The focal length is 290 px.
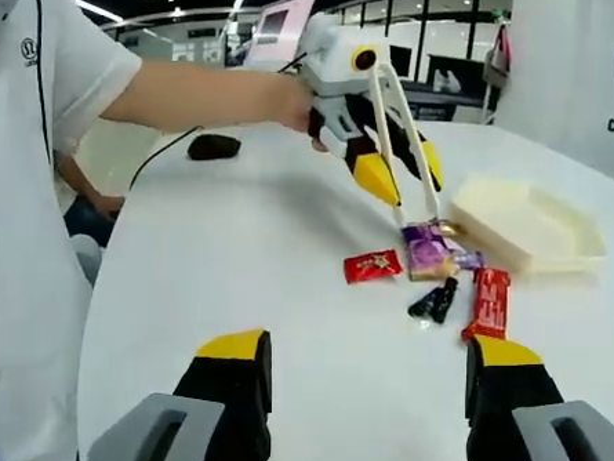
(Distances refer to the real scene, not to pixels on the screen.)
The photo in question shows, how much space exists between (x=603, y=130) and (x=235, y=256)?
8.799 feet

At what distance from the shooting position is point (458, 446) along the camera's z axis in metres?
0.110

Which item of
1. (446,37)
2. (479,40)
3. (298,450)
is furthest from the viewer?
(446,37)

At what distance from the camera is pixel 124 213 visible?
31.8cm

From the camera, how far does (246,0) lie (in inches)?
155.54

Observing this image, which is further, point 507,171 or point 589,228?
point 507,171

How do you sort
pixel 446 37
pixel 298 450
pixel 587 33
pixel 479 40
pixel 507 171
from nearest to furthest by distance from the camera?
pixel 298 450 < pixel 507 171 < pixel 587 33 < pixel 479 40 < pixel 446 37

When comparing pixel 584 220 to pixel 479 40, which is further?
pixel 479 40

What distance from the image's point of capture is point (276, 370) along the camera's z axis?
6.45 inches

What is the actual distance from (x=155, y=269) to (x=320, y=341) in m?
0.159

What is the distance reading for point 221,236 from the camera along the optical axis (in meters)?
0.284

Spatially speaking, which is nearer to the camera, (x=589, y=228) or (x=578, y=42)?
(x=589, y=228)

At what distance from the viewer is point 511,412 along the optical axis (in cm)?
5.1

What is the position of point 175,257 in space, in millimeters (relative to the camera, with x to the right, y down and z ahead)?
(-124, 27, 254)

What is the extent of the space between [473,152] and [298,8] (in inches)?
24.29

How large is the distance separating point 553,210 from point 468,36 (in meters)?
3.727

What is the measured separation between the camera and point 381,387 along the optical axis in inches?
5.94

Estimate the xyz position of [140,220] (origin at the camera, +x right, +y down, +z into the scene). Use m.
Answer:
(-0.199, -0.008, 0.305)

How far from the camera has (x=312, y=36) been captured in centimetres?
23.2

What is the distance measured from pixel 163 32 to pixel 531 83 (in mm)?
5576

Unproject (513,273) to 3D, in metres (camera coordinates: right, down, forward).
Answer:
(0.191, 0.046, 0.223)

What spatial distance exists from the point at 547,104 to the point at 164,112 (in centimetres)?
262.7

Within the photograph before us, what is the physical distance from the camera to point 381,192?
0.221m
